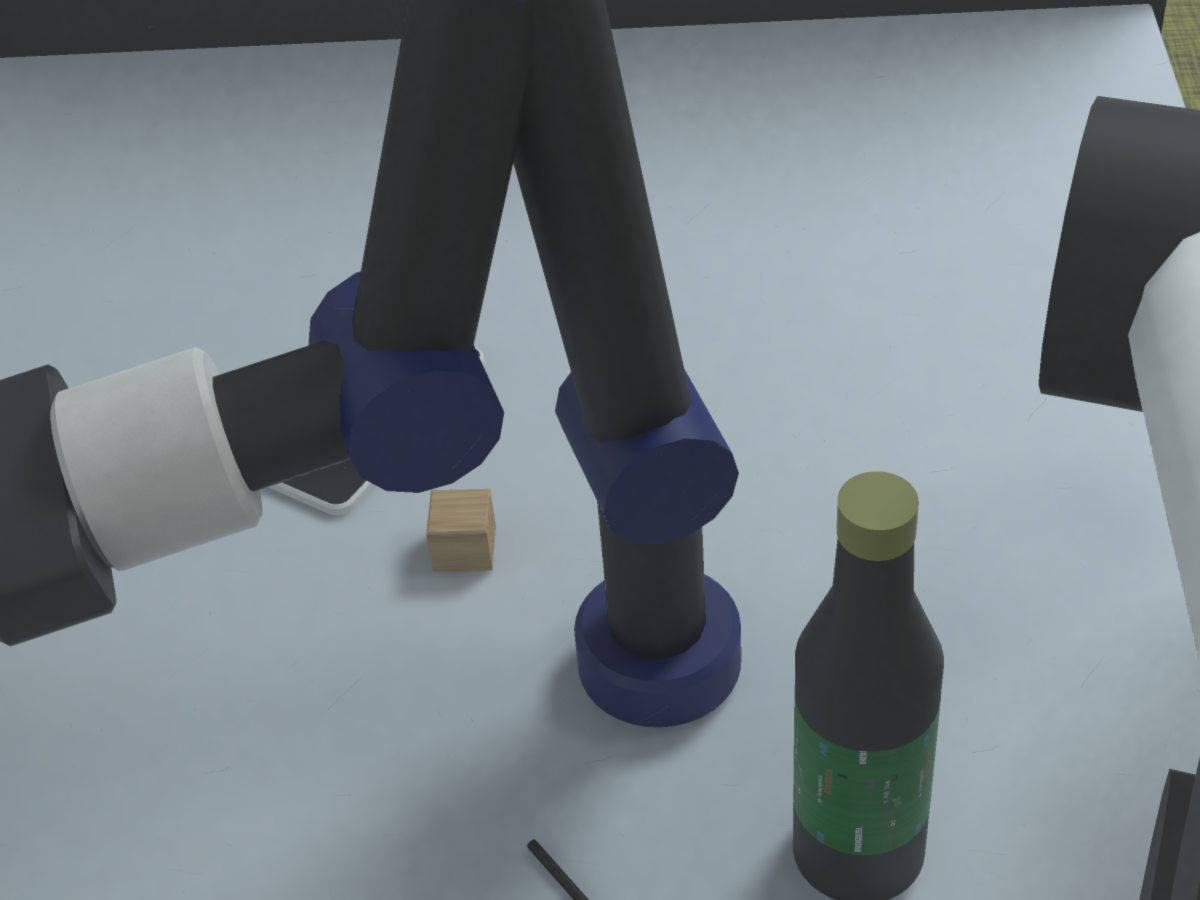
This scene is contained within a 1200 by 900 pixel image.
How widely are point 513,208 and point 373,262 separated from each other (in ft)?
1.710

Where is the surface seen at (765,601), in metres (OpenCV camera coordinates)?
(0.084, 0.077, 0.995)

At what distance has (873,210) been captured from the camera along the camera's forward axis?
1.211m

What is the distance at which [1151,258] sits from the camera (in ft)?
2.118

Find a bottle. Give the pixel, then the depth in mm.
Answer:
(867,705), 769 mm

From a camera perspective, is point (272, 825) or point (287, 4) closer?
point (272, 825)

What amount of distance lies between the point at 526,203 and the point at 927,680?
0.245m

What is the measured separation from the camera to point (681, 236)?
1205 mm

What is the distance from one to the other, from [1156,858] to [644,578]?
1.021ft

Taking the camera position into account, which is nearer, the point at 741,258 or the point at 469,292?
the point at 469,292

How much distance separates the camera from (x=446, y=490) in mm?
1021

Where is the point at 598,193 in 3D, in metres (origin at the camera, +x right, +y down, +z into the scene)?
(-0.001, -0.095, 0.726)

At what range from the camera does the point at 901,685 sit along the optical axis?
767 mm

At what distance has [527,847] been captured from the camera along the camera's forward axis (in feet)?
2.946

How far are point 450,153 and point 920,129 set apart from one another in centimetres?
64.6

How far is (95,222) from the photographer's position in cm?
125.2

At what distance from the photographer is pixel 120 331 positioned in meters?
1.175
